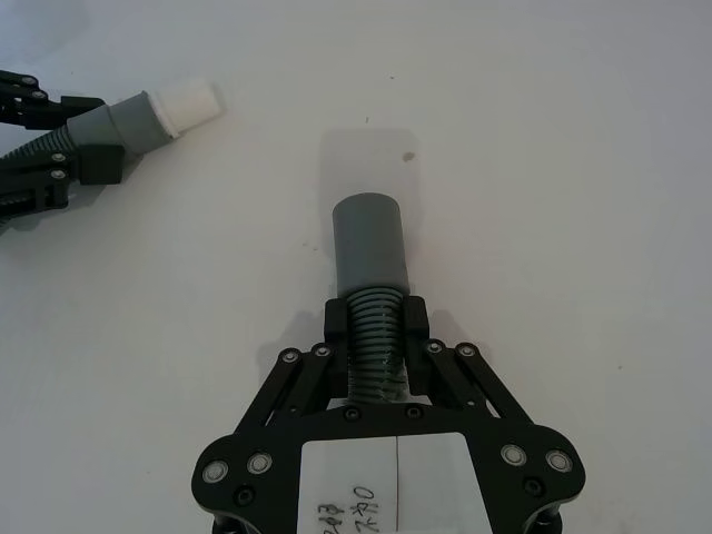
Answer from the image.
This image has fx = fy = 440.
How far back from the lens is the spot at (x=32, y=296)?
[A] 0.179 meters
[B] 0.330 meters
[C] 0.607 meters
[A]
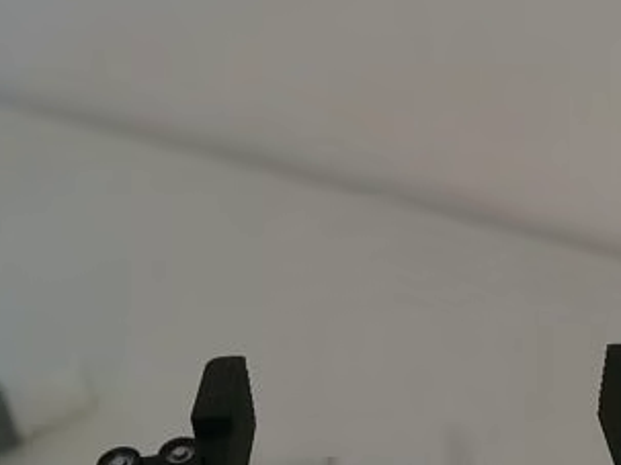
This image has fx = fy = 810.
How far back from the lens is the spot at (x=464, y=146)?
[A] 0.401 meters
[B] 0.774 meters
[A]
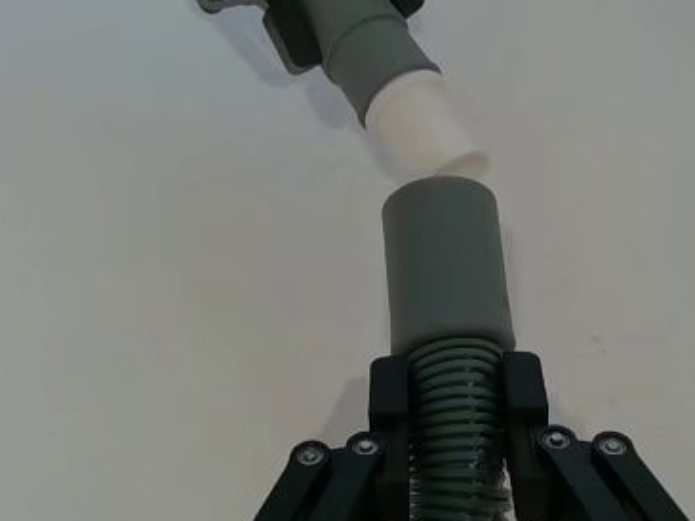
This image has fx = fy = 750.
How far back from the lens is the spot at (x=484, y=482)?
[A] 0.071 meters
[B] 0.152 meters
[B]
